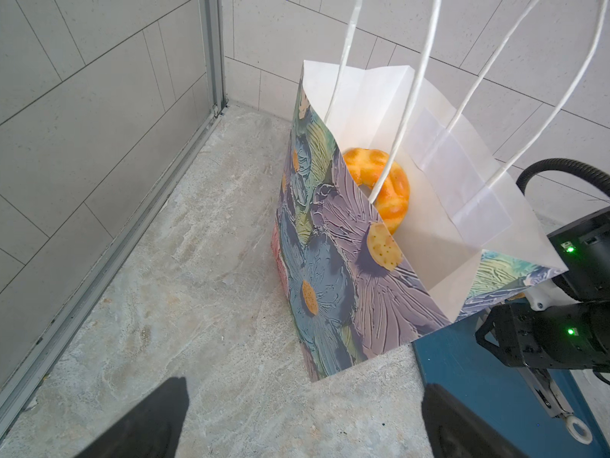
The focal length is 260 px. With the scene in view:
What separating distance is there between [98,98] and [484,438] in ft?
1.528

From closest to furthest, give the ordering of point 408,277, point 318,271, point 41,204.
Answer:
1. point 408,277
2. point 318,271
3. point 41,204

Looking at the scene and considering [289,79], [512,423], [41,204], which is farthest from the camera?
[289,79]

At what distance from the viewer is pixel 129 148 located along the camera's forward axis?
16.17 inches

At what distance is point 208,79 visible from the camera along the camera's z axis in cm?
56.2

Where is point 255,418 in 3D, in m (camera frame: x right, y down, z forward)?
(-0.059, 0.211, 0.297)

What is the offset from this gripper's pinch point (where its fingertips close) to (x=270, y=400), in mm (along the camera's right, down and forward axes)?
(-42, 144, 218)

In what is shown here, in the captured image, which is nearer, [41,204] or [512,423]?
[41,204]

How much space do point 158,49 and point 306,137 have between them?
0.374 metres

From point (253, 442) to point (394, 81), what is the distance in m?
0.400

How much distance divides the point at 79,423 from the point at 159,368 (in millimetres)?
84

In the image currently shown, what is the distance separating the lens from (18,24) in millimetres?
242

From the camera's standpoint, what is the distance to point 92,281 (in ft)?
1.197

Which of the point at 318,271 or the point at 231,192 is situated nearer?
the point at 318,271

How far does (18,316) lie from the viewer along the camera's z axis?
0.298m

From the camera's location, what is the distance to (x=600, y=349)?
0.237 meters

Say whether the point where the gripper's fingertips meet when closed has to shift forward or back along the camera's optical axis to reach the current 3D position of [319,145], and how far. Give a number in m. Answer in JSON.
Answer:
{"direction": "forward", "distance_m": 0.097}

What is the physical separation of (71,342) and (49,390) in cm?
4.7

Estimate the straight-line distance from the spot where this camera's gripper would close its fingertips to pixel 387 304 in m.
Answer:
0.082

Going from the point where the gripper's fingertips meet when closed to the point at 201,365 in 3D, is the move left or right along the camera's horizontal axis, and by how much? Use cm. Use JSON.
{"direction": "left", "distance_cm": 13.0}

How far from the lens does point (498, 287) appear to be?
16.2cm

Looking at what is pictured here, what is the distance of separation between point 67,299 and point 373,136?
46.3 centimetres

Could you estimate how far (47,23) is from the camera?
265mm

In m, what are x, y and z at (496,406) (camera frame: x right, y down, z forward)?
(0.280, 0.241, 0.359)

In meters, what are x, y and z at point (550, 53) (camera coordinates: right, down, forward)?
(0.420, -0.279, 0.453)

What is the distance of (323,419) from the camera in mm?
311

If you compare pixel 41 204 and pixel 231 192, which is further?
pixel 231 192
